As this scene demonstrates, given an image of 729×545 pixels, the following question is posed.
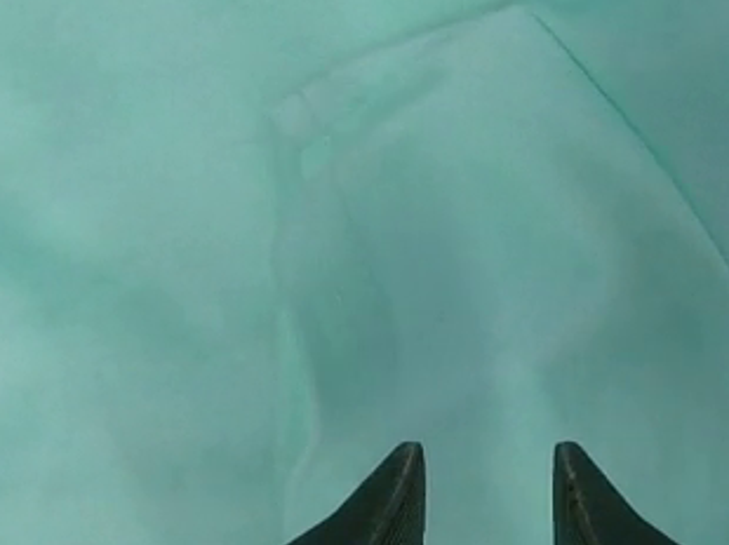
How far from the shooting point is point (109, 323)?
0.228 m

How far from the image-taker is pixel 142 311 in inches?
8.82

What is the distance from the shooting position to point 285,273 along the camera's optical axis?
210 mm

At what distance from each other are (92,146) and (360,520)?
0.141 meters

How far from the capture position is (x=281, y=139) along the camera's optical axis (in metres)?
0.204

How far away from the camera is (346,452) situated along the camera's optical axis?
212mm

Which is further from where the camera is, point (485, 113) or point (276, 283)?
point (276, 283)

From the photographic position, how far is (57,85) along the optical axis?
221 millimetres

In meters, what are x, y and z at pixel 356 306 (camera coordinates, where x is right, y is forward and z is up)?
(-0.001, 0.205, -0.008)

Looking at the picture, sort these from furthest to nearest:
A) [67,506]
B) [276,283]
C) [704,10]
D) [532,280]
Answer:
1. [67,506]
2. [276,283]
3. [532,280]
4. [704,10]

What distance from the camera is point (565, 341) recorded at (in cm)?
19.0

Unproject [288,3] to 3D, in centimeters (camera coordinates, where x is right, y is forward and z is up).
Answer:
(-1.5, 19.9, 5.5)

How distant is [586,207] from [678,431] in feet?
0.165

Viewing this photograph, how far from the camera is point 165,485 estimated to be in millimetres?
231

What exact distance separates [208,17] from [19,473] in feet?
0.410

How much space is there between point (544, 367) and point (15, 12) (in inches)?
5.56

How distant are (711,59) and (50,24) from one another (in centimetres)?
14.3

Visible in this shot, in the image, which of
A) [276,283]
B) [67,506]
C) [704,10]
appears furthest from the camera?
[67,506]

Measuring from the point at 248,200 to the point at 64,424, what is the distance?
0.253 feet

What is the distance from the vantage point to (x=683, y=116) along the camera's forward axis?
0.174 meters

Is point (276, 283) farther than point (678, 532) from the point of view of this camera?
Yes

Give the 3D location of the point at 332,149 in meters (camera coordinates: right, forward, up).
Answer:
(-0.006, 0.201, 0.026)

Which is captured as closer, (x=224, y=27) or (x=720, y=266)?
(x=720, y=266)
